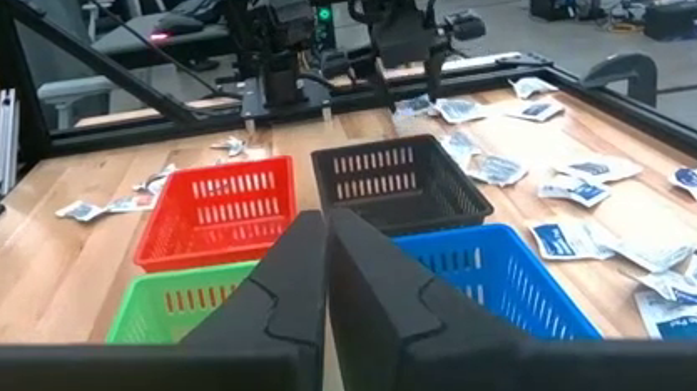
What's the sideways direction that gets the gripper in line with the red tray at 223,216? Left
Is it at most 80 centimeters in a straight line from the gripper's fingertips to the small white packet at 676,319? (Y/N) Y
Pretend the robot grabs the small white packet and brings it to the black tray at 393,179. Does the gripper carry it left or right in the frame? Left
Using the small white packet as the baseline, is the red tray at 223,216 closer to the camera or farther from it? Farther
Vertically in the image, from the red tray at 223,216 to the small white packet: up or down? Down
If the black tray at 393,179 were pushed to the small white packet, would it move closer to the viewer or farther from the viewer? Closer
